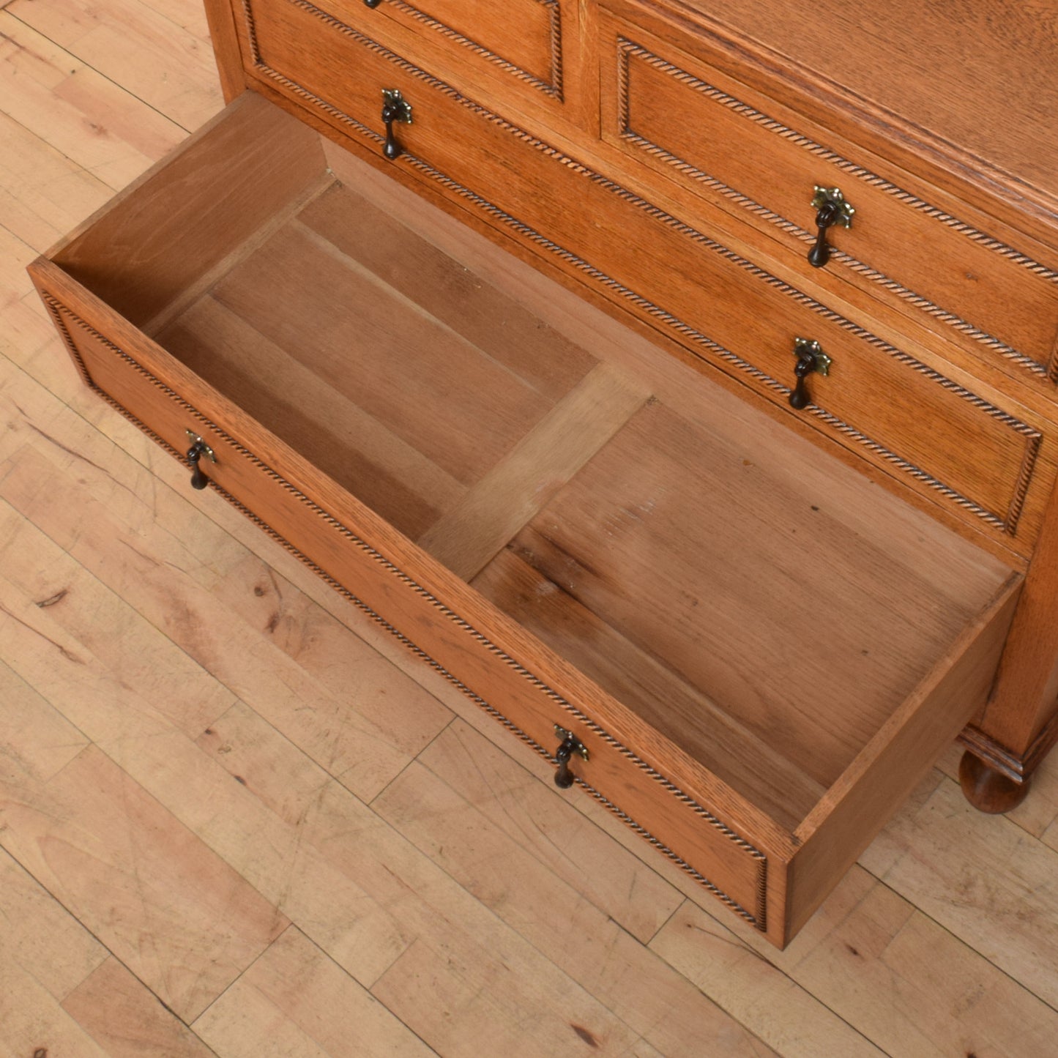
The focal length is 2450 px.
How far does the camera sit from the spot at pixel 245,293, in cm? 277.4 centimetres
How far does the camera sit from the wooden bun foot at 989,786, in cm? 260.2 centimetres
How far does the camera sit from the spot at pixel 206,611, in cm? 283.5 centimetres
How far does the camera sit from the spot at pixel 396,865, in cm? 264.9 centimetres
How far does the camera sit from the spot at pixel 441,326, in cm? 272.5 centimetres
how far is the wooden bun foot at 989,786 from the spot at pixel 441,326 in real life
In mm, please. 780 millimetres
